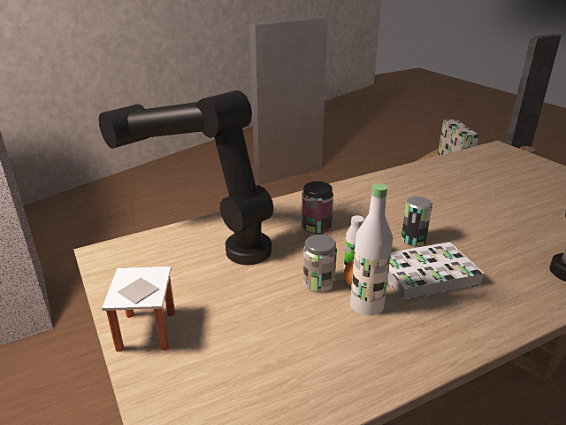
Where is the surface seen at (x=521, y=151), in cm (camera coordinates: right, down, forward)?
(91.2, -23.2, 190.1)

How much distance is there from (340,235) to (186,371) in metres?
0.612

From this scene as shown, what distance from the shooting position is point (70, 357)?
2180mm

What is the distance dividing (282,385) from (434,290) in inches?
17.73

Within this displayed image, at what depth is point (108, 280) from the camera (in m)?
1.190

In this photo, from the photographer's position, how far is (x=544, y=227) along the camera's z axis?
1.412 metres

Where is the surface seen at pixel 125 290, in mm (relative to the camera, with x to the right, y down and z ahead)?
(-319, 158, 956)

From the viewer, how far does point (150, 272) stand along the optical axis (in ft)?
3.337

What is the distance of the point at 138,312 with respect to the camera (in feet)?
3.560

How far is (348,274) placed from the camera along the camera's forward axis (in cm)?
114.1

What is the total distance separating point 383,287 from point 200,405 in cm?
45.3

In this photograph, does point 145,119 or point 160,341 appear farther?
point 145,119

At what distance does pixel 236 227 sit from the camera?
3.946ft

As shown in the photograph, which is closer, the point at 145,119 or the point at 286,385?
the point at 286,385

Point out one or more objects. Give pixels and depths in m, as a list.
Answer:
- tile [138,290]: 0.957 m
- bottle [371,257]: 1.008 m
- jar [319,263]: 1.106 m
- book [432,271]: 1.172 m

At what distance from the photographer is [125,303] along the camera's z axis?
3.047 ft

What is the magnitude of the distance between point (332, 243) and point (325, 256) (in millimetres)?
36

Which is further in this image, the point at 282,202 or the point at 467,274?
the point at 282,202
